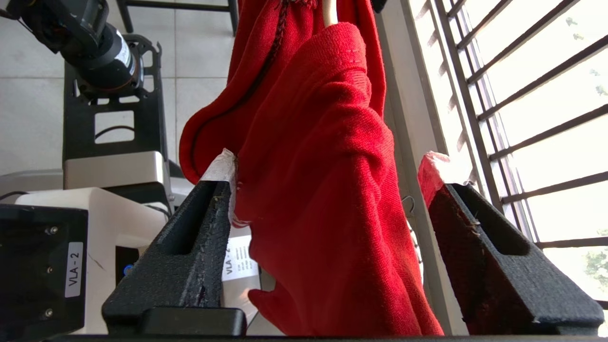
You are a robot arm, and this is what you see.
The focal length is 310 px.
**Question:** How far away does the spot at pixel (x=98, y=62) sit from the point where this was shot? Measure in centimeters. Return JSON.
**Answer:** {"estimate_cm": 44.8}

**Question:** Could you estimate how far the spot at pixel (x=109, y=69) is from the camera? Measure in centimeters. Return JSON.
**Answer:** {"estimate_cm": 46.8}

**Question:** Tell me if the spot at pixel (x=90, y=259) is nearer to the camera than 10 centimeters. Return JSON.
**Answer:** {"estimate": false}

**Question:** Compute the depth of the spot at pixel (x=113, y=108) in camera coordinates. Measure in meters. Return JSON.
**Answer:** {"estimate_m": 0.525}

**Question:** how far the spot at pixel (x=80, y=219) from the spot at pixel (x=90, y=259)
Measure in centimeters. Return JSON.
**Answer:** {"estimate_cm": 3.6}

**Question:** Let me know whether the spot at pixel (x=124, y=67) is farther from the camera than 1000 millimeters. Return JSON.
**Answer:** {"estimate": false}

